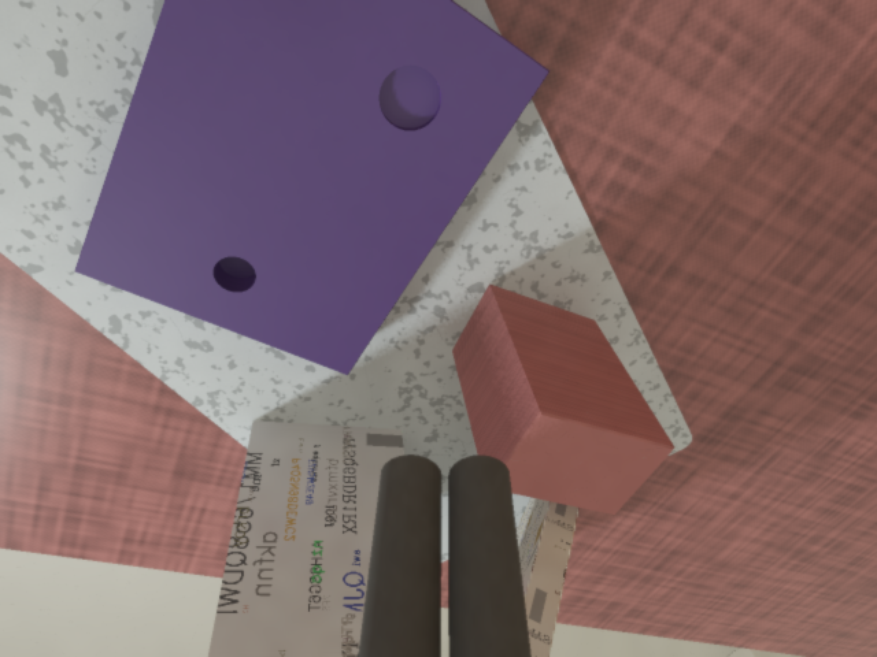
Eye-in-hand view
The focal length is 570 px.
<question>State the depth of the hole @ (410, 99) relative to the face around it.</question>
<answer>3 mm</answer>
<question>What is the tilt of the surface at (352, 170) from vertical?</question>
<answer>90 deg</answer>
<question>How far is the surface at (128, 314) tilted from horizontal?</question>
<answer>0 deg</answer>
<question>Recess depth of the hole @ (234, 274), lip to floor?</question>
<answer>12 mm</answer>
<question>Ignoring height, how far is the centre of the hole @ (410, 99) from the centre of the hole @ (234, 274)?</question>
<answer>97 mm</answer>
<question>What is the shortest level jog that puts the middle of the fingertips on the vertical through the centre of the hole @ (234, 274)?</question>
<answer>77 mm</answer>
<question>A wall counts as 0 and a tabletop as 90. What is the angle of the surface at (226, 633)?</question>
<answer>0 deg</answer>
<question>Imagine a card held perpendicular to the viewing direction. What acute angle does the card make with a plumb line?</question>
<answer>54 deg</answer>
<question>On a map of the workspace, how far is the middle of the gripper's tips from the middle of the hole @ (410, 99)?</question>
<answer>23 mm</answer>
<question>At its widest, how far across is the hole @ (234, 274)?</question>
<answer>16 mm</answer>
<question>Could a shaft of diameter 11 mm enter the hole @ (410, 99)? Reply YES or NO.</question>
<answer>YES</answer>
